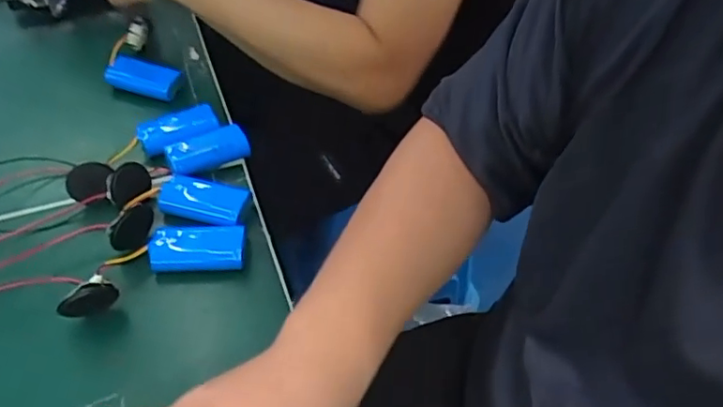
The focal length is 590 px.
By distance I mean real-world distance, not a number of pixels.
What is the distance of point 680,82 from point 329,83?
0.369 metres

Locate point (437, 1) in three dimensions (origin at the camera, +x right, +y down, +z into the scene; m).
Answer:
(0.072, -0.191, 0.553)

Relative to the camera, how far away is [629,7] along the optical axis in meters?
0.263

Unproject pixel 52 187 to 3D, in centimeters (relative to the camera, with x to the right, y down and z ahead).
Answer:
(-25.7, -1.4, 48.6)

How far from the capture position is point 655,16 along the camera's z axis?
9.97 inches

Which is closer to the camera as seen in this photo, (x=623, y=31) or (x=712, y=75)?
(x=712, y=75)

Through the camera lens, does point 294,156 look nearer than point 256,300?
No

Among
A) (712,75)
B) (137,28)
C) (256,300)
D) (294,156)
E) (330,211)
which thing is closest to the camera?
(712,75)

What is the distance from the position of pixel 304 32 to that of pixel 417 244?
264mm

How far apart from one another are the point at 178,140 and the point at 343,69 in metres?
0.166

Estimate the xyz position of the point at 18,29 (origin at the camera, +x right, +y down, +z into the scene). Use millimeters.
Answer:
(-370, -187, 630)

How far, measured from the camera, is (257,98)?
2.248ft

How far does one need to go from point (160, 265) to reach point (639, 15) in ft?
1.128

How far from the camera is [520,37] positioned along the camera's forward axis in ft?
1.090

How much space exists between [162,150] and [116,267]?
0.117 m

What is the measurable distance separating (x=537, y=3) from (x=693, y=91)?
0.355 feet

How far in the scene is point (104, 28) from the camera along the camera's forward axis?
24.60 inches

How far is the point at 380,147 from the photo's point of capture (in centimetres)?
77.5

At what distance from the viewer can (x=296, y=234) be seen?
886mm

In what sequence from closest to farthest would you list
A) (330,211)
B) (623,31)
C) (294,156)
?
(623,31) < (294,156) < (330,211)

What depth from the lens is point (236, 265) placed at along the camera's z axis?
432 mm

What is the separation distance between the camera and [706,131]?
0.763ft

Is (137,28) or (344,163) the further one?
(344,163)
